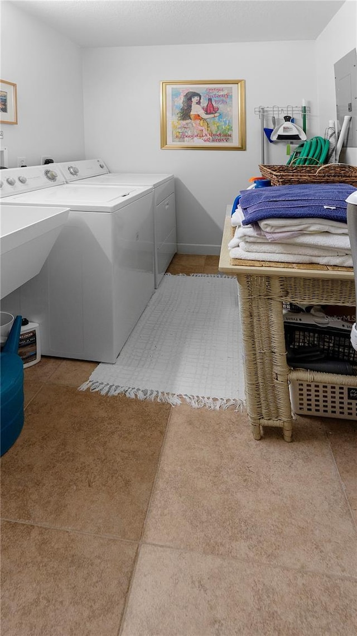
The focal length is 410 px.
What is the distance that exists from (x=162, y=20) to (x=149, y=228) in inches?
63.3

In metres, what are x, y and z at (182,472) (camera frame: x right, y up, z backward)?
(0.01, -0.53, -1.40)

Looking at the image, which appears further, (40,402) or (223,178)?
(223,178)

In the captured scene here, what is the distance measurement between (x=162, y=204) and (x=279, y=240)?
7.28 feet

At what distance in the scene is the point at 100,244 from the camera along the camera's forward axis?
202 cm

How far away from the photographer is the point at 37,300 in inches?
84.7

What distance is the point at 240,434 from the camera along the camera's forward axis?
159cm

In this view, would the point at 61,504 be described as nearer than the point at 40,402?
Yes

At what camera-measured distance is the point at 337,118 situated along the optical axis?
3074mm

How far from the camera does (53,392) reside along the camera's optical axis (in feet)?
6.19

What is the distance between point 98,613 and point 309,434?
0.97 metres

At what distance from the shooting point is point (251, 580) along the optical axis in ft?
3.34

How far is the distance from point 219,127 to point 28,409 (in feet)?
10.5

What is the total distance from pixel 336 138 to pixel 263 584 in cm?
308

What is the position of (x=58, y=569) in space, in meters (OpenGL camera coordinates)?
(-0.31, -0.65, -1.05)

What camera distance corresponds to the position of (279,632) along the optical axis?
905 millimetres

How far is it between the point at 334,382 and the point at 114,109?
11.7ft

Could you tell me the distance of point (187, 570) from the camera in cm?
105

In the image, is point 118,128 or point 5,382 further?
point 118,128

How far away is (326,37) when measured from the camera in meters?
3.23

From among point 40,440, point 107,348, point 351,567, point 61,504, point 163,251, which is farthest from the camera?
point 163,251

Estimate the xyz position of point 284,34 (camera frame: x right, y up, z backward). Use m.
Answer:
(0.89, 2.38, -3.43)

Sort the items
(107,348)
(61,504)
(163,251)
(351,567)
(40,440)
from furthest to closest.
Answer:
1. (163,251)
2. (107,348)
3. (40,440)
4. (61,504)
5. (351,567)
